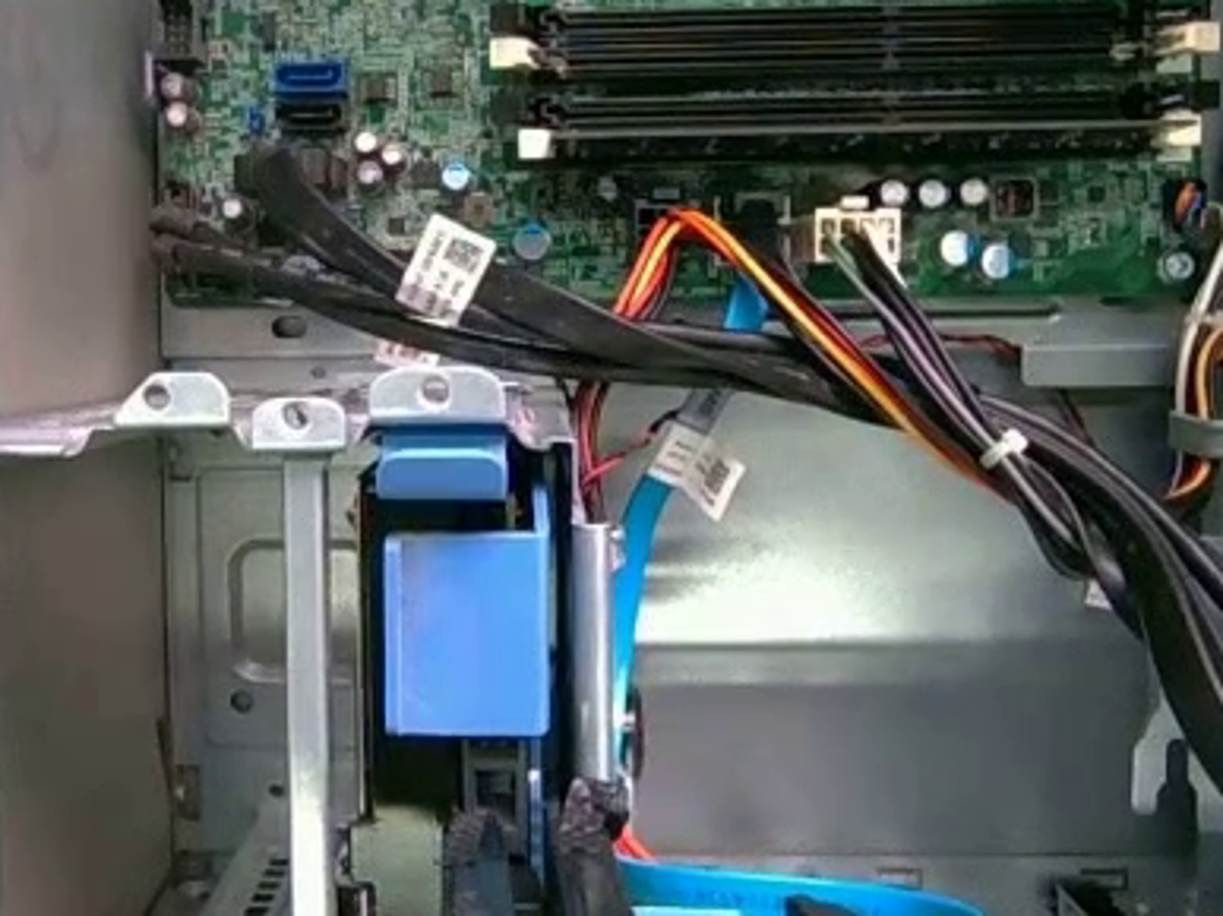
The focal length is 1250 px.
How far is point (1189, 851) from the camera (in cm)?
30.7
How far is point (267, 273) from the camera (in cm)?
25.1
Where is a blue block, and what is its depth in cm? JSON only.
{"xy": [462, 595], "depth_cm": 16.1}
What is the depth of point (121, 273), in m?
0.277
